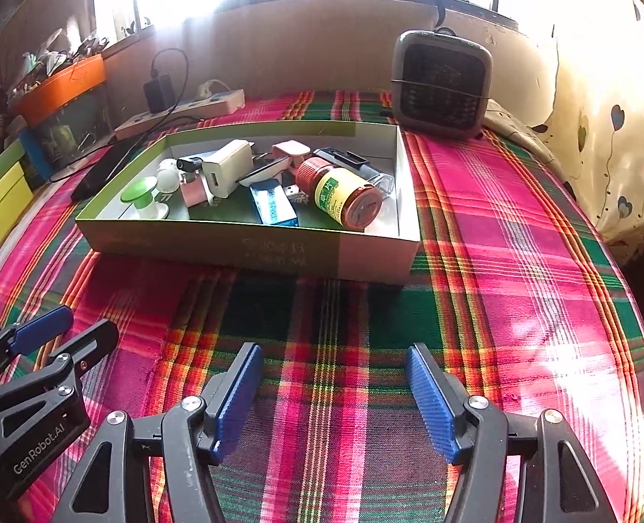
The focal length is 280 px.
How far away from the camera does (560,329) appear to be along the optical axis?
120 mm

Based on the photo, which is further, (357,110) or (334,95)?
(334,95)

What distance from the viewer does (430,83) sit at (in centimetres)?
25.0

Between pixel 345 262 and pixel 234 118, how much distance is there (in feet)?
1.061

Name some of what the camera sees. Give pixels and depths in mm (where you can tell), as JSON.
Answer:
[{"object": "green cardboard box", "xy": [253, 246], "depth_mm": 140}, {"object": "green-topped white bottle", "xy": [142, 197], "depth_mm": 167}, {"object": "white charger", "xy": [224, 168], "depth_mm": 189}, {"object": "red-capped jar", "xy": [343, 193], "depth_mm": 155}, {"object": "curtain", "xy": [626, 134]}, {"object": "grey heater", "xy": [442, 85], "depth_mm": 246}]

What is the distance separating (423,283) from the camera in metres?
0.148

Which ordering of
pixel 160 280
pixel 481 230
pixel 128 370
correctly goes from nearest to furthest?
pixel 128 370 < pixel 160 280 < pixel 481 230

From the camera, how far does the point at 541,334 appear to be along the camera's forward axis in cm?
11.9

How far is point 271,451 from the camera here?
9.4 cm

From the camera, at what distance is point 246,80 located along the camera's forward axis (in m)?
0.426

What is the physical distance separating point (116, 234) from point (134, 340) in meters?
0.073

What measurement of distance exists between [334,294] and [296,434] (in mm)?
73

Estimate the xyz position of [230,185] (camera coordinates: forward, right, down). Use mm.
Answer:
(201, -71, -60)

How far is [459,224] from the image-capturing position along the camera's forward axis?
0.183 metres

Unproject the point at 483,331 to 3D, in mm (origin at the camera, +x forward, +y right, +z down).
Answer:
(125, 85, 36)

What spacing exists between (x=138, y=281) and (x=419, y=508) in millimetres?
202

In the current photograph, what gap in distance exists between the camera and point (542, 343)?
115 mm

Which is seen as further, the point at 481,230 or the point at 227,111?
the point at 227,111
